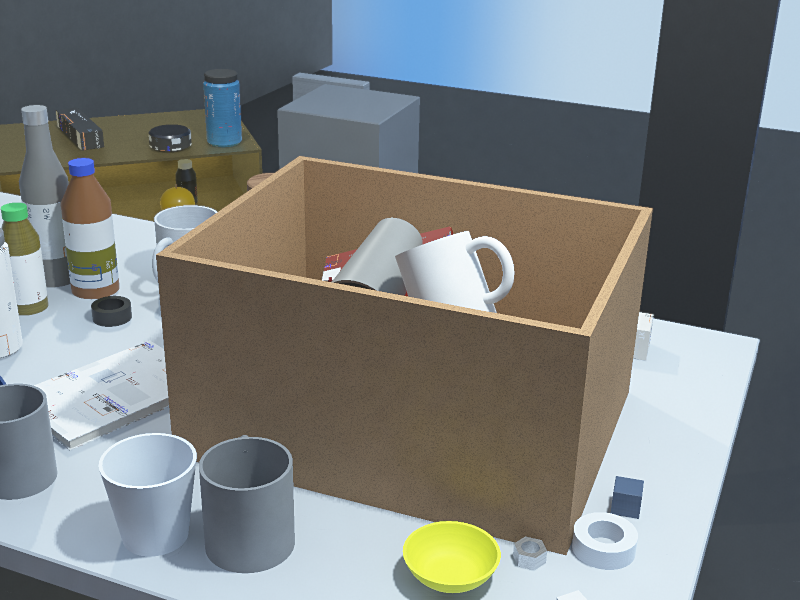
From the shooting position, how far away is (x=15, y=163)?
2.151 meters

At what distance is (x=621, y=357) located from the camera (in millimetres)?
1097

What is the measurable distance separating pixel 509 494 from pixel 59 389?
1.695 ft

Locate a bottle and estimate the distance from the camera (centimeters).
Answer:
[44,194], 137.6 centimeters

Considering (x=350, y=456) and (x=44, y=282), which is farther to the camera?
(x=44, y=282)

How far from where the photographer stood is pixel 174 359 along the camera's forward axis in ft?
3.419

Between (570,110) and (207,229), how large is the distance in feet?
14.959

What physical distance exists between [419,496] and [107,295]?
596mm

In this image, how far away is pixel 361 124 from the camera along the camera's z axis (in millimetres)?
3537

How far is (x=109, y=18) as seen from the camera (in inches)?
173.26

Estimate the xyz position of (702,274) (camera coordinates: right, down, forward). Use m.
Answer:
(0.615, -0.052, 2.233)

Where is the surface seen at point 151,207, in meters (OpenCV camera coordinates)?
(-0.542, -0.202, 2.396)

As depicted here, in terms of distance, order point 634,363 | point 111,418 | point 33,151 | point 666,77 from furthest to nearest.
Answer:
point 666,77 → point 33,151 → point 634,363 → point 111,418

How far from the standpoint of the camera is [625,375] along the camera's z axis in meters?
1.160

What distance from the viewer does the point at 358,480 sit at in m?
1.022

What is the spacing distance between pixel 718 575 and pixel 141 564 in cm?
170.0

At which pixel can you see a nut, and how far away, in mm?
[530,553], 951 mm

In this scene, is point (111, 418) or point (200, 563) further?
point (111, 418)

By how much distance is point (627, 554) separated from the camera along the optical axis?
952mm
